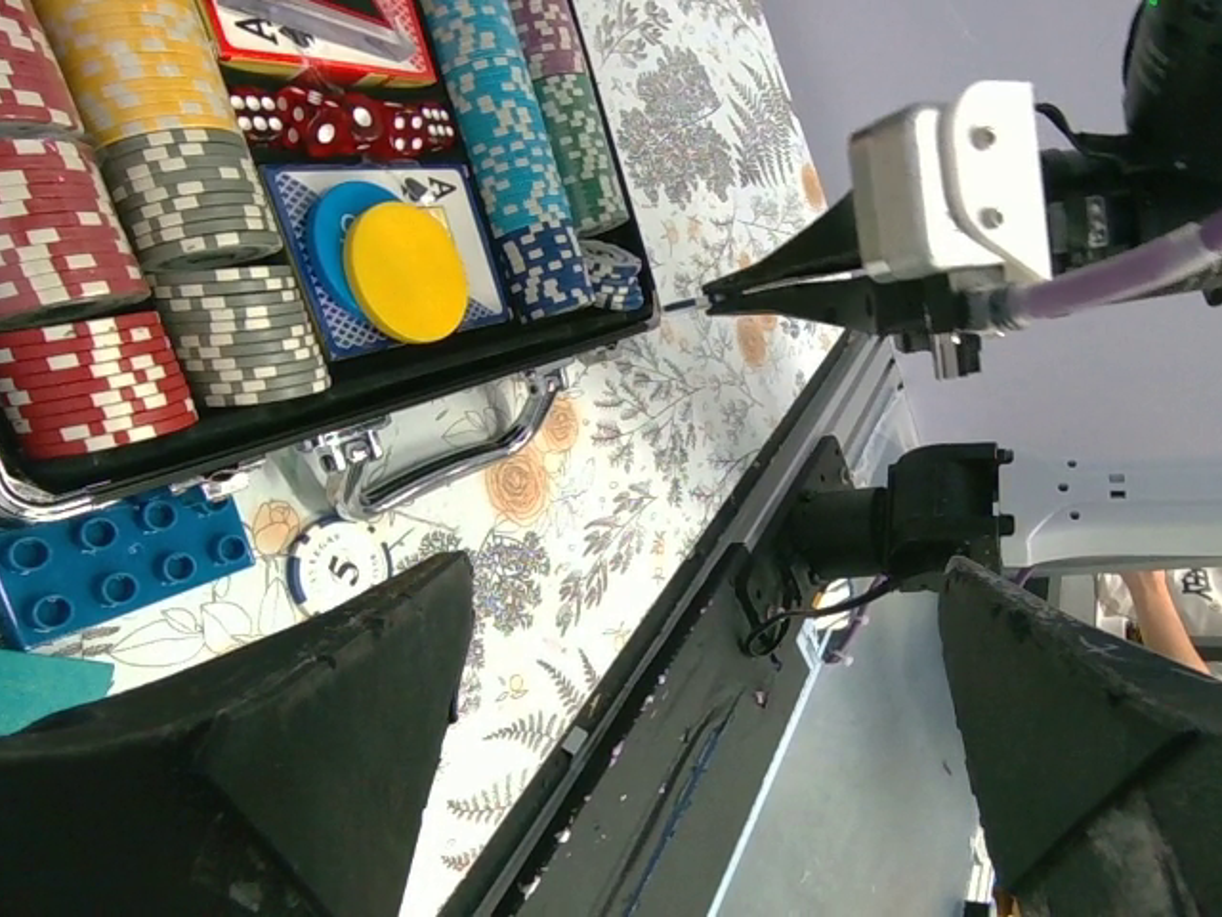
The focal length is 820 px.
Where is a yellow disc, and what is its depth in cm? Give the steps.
Location: (405, 268)
Edge pixels: (381, 205), (430, 340)
Size in the image = sqrt((430 - 381)^2 + (340 - 205)^2) = 144 px
Real size: about 4.8 cm
Distance = focal length * real size / size in the image = 820 * 4.8 / 144 = 27.3 cm
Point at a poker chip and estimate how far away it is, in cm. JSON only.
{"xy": [35, 262], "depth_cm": 18.9}
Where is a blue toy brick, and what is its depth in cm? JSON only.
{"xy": [73, 572], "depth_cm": 21.7}
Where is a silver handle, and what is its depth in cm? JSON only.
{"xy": [359, 497], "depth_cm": 29.6}
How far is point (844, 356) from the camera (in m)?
0.735
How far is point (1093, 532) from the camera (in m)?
0.477
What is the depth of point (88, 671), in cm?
21.5
